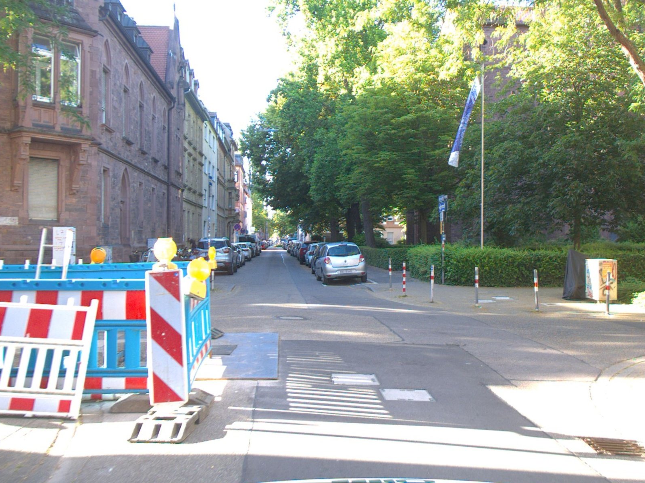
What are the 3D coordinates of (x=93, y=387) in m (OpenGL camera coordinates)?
(-2.04, -1.24, -5.90)

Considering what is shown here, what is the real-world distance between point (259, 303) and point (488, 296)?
681 cm

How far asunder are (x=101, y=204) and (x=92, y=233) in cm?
171

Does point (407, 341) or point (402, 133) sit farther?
point (402, 133)

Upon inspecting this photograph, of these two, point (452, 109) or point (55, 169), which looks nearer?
point (55, 169)

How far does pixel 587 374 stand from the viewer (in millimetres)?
7755

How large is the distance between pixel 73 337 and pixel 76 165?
18037 mm

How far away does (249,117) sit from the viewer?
62.6 meters

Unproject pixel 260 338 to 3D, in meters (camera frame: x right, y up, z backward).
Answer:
(-0.90, -1.35, -9.50)

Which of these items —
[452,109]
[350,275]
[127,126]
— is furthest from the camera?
[452,109]

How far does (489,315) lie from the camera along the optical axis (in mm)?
14106

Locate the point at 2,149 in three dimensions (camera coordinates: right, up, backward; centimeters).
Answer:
(-1005, 274, -2088)

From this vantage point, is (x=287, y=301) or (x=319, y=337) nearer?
(x=319, y=337)

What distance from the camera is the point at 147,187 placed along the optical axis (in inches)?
1304

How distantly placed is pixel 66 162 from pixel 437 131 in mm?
17752

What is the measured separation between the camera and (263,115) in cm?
6181

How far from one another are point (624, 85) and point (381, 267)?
48.4ft

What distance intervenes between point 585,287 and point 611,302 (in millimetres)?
1089

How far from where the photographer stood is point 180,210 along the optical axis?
4298 cm

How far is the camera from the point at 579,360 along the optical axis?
861cm

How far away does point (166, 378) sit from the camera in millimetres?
5221

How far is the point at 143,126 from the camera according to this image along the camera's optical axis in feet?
106

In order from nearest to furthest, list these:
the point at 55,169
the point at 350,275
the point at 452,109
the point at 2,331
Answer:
the point at 2,331 → the point at 55,169 → the point at 350,275 → the point at 452,109
